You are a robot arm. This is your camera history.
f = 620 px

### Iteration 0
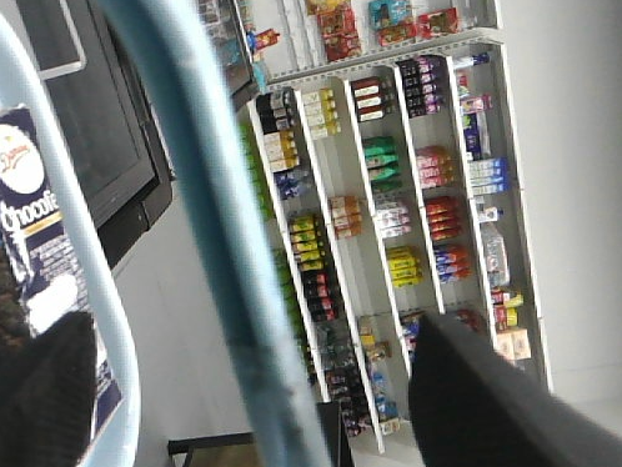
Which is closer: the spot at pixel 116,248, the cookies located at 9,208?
cookies located at 9,208
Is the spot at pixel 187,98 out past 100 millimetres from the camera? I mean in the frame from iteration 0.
No.

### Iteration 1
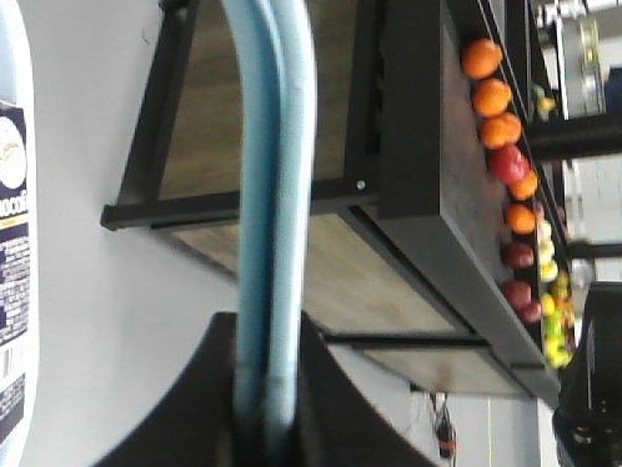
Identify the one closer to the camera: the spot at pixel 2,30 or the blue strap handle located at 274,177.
blue strap handle located at 274,177
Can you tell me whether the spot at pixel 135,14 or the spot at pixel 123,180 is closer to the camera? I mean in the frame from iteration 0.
spot at pixel 135,14
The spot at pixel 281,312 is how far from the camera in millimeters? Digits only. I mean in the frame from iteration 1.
94
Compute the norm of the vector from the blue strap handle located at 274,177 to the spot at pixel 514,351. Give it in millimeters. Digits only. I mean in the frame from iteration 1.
1779
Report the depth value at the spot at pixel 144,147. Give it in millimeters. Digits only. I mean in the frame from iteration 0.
758
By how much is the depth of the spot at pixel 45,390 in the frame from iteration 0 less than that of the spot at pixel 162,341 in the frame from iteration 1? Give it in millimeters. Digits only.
1419
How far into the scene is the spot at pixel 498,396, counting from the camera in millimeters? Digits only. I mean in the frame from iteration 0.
90
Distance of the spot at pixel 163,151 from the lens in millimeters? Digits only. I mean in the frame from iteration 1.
1411
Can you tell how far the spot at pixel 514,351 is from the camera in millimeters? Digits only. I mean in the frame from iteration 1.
1747
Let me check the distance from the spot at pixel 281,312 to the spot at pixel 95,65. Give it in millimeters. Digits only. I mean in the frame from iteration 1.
1402
